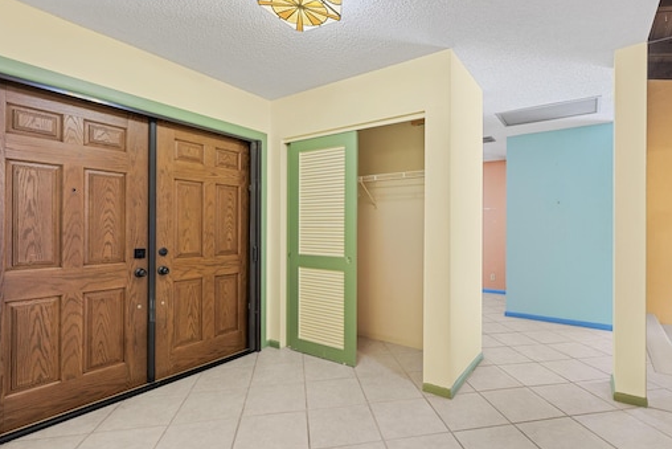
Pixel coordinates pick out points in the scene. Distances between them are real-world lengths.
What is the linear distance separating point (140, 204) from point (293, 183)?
51.9 inches

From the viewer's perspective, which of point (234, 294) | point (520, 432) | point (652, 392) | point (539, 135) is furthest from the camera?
point (539, 135)

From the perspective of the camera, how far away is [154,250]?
280 cm

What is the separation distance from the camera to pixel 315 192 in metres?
3.27

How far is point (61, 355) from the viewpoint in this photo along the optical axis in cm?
237

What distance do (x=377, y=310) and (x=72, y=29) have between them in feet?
11.5

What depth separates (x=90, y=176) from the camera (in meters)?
2.51

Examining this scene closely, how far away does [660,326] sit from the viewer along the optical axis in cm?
302

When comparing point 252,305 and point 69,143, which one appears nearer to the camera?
point 69,143

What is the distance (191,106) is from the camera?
2994mm

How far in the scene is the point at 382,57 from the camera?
102 inches

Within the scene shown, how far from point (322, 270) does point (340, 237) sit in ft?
1.30

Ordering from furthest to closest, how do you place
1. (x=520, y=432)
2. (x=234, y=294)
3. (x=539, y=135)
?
(x=539, y=135) > (x=234, y=294) > (x=520, y=432)

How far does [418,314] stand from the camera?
3.48 m

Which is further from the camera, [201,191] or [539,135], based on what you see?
[539,135]

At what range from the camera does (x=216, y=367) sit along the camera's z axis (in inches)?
123

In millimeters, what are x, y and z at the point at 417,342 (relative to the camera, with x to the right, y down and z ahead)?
(899, 1271, 3475)

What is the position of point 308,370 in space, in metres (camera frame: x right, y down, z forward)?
(-0.22, 1.30, 2.98)

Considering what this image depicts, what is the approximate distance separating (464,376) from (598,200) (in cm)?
313

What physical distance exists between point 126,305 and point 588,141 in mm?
5382

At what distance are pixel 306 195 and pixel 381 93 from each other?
1.21 metres

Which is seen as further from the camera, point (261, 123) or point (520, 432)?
point (261, 123)

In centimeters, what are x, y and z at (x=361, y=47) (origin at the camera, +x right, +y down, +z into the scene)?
(21, -133, 246)
